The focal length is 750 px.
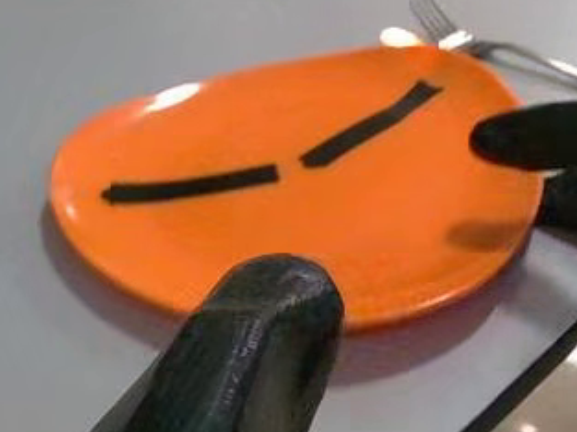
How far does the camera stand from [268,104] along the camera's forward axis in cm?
41.1

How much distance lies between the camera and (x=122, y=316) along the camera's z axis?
300mm

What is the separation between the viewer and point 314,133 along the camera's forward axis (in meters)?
0.387

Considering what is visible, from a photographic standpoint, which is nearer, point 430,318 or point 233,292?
point 233,292

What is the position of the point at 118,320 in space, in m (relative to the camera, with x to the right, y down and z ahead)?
(-0.063, 0.040, 0.299)

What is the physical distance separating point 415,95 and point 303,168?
0.084 meters

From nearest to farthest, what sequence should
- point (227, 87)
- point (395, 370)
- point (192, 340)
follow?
point (192, 340)
point (395, 370)
point (227, 87)

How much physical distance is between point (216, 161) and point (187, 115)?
4.5 centimetres

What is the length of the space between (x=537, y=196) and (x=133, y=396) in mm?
271

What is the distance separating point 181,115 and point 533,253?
0.203 metres

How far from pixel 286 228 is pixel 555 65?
0.203 meters

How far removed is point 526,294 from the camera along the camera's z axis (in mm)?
280

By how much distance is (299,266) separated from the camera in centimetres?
9.5

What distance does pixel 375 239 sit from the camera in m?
0.315

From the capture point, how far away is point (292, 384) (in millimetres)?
84

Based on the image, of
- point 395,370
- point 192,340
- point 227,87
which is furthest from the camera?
point 227,87

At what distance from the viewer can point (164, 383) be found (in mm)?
70

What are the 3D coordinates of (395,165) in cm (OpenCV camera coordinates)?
(5.1, -2.4, 35.7)

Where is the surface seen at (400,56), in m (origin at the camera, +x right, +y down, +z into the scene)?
(0.063, -0.090, 0.421)

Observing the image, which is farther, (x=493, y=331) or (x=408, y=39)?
(x=408, y=39)

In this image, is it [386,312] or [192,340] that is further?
[386,312]

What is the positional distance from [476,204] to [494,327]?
71 mm

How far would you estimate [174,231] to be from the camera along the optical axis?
0.336 m
